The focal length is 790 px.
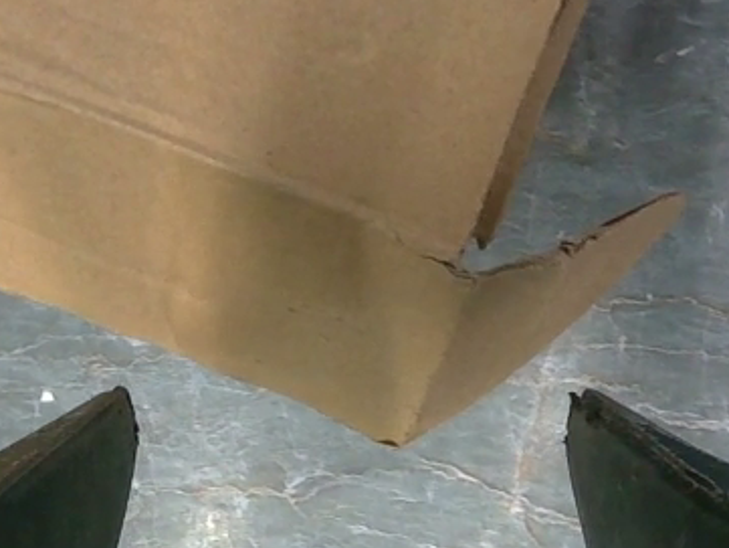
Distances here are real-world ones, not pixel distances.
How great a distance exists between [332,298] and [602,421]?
4.9 cm

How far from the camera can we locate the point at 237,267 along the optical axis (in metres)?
0.131

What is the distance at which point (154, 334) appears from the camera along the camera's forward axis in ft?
0.501

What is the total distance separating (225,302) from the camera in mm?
139

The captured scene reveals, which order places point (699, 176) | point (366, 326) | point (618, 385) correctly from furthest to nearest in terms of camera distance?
point (618, 385) > point (699, 176) > point (366, 326)

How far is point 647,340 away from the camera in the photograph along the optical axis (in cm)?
20.1

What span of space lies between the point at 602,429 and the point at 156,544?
0.605ft

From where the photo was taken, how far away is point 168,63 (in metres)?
0.115

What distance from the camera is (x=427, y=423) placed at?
146 mm

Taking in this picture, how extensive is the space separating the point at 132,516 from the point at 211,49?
0.631 ft

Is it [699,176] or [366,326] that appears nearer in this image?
[366,326]

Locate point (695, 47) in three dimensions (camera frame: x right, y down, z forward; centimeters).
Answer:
(7.3, -5.0, 17.7)

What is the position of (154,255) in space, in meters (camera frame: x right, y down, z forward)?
(-0.036, -0.003, 0.136)

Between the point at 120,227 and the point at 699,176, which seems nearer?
the point at 120,227

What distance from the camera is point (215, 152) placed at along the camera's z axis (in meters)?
0.116

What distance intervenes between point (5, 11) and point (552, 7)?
7.9cm

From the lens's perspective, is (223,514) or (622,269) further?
(223,514)

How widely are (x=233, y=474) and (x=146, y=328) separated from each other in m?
0.105

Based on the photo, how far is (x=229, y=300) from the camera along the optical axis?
5.42 inches

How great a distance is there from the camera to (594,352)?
0.205 meters

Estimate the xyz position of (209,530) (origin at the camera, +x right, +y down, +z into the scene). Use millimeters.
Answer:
(-51, 84, 253)

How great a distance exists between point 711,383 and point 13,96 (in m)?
0.173

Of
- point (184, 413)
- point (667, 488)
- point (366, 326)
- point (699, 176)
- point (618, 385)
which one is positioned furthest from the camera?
point (184, 413)
